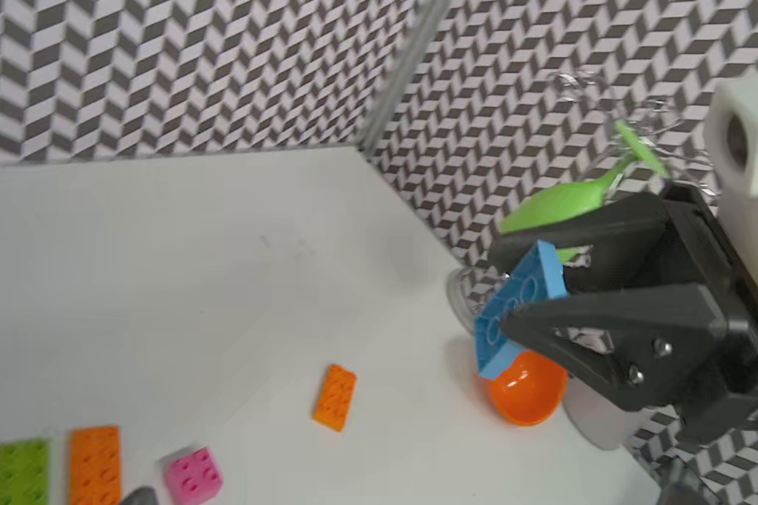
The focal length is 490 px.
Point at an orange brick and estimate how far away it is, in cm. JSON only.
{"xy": [335, 402], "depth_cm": 50.6}
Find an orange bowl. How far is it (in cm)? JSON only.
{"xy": [527, 399], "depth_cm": 62.2}
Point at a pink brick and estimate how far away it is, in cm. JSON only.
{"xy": [191, 476], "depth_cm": 38.1}
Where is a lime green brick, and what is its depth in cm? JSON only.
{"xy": [19, 461], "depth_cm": 34.2}
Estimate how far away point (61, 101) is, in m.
0.544
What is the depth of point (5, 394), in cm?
37.4
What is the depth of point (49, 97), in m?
0.533
